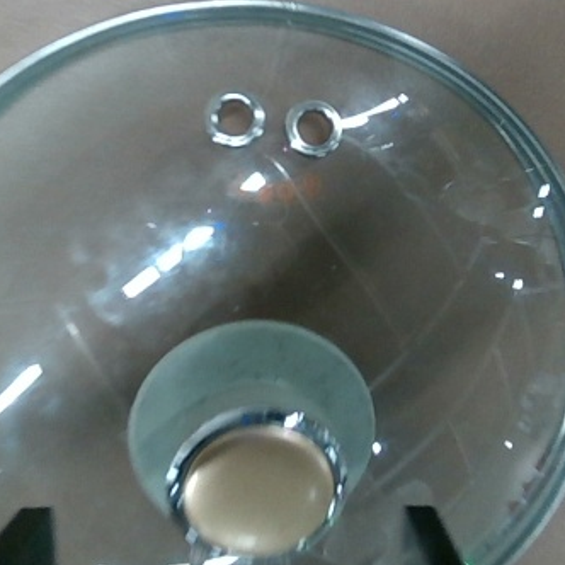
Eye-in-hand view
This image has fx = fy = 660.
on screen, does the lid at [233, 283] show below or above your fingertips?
above
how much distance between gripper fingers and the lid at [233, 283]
~7cm
